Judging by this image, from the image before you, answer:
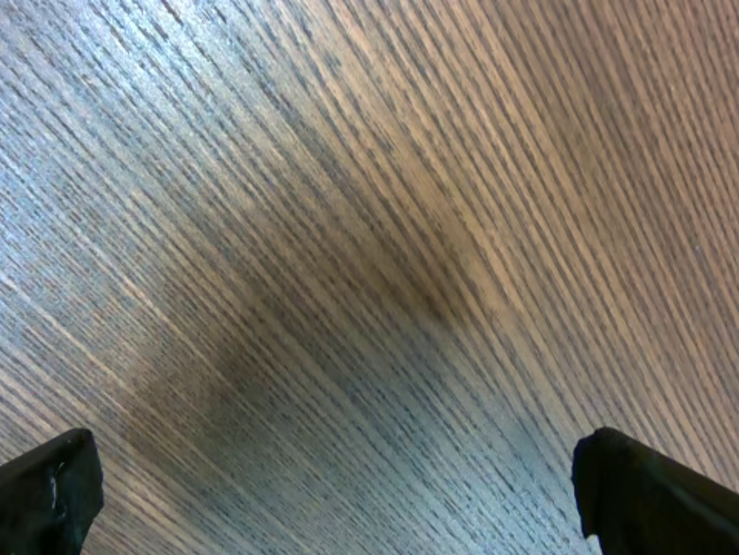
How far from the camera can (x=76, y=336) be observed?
99 millimetres

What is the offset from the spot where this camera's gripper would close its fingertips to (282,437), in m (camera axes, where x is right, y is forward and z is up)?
(-0.015, 0.019, -0.003)

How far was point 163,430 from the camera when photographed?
10.7 cm

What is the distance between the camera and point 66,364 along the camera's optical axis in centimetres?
9.9

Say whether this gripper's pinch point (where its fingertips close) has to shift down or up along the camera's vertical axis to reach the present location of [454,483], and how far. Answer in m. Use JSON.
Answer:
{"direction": "down", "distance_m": 0.018}

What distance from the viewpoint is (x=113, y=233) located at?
0.10m

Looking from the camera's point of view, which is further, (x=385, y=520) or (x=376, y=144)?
(x=385, y=520)

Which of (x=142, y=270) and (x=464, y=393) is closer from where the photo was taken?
(x=142, y=270)

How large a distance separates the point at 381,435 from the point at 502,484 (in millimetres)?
37

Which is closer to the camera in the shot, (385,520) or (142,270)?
(142,270)

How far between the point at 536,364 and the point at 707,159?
62 millimetres

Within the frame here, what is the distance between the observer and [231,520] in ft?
0.38

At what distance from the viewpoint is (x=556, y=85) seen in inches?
4.25

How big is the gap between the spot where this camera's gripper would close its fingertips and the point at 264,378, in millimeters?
26

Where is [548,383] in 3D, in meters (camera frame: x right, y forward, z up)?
(0.044, 0.125, -0.026)

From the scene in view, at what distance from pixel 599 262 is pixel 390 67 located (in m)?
0.07

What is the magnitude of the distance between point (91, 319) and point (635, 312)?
0.410 ft

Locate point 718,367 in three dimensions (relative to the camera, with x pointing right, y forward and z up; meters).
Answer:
(0.093, 0.136, -0.024)

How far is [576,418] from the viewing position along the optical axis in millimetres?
130

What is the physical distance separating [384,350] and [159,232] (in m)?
0.05

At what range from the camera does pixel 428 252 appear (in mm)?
111

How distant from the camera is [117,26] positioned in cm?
8.8

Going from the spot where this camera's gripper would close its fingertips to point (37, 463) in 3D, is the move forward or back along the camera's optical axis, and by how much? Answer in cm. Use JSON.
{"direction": "back", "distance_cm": 2.0}

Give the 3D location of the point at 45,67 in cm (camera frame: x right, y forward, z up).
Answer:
(-5.8, 8.7, 3.8)
